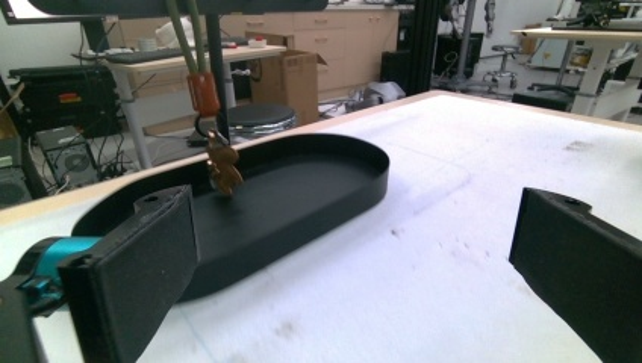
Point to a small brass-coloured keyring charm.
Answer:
(224, 168)

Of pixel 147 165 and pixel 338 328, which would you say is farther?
pixel 147 165

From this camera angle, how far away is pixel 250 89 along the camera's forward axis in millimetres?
2658

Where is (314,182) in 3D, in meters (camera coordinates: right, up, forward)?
(-0.006, -0.002, 0.367)

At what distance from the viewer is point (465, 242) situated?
26.9cm

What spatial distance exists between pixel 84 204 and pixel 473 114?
24.11 inches

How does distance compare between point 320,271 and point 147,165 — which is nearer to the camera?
point 320,271

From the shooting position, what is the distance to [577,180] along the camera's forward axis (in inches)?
14.34

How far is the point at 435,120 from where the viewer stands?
571mm

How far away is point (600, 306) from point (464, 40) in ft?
13.064

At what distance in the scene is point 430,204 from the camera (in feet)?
1.059

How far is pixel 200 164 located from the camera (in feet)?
1.127

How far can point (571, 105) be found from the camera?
78.14 inches

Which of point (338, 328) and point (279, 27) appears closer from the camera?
point (338, 328)

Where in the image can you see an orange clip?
[203, 94]

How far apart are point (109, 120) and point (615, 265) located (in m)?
2.916

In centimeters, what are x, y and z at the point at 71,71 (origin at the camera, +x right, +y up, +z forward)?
(-167.2, 73.2, 219.2)

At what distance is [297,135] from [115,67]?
3.960 ft

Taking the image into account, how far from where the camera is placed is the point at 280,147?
15.96 inches
